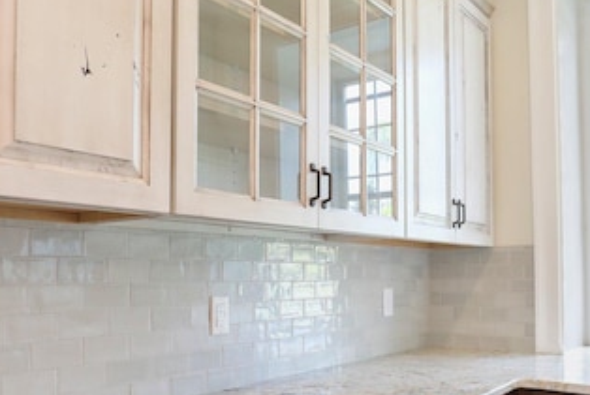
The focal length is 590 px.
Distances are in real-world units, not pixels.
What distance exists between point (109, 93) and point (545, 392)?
1582 mm

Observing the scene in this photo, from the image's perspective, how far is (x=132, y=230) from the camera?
1495mm

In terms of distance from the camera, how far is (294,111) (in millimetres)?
1555

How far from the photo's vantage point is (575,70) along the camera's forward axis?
2.78m

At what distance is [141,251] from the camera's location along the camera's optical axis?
1.51 meters

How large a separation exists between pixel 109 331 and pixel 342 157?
0.80 metres

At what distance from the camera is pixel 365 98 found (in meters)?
1.84

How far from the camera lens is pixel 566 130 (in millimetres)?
2621

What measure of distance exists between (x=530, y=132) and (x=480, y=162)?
261mm

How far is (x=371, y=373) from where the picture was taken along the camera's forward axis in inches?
76.7

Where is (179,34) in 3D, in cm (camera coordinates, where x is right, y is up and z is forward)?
(-24, 33, 126)

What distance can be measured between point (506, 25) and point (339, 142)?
4.59ft

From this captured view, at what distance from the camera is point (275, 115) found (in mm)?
1493

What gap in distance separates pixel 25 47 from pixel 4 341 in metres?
0.61

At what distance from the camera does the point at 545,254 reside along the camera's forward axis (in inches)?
96.6

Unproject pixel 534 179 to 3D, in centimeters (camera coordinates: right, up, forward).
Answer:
(102, 7, 252)

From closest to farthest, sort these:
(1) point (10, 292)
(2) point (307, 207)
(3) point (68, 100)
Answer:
(3) point (68, 100) → (1) point (10, 292) → (2) point (307, 207)

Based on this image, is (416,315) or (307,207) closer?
(307,207)

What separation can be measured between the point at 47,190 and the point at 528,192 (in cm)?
209

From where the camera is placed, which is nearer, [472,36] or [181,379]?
[181,379]

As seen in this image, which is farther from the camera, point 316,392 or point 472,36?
point 472,36

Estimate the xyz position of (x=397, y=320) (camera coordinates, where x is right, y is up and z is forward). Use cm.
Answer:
(44, -54, 250)

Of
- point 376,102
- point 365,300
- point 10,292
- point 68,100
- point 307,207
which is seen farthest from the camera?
point 365,300
